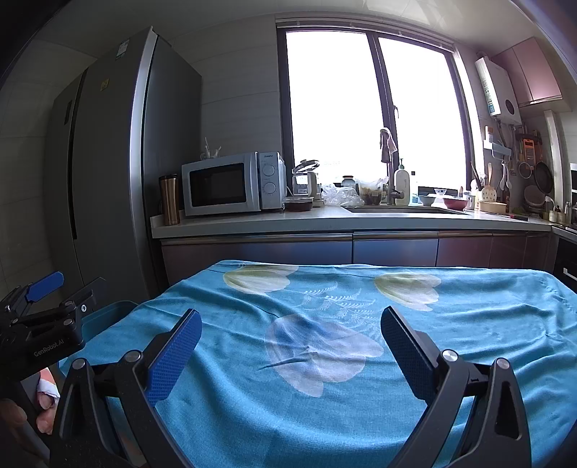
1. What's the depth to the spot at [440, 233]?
26.8 in.
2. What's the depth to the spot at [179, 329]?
3.3 in.
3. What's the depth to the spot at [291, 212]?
35.2 in.
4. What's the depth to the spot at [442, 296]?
12.6 in.
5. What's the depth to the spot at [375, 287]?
15.1 in.
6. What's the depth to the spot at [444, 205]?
41.5 in.
